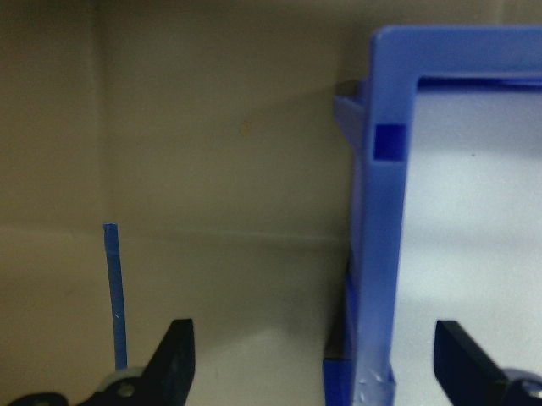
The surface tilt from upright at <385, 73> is 84 degrees.
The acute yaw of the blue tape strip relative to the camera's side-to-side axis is 88 degrees.
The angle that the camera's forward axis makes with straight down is 17 degrees.
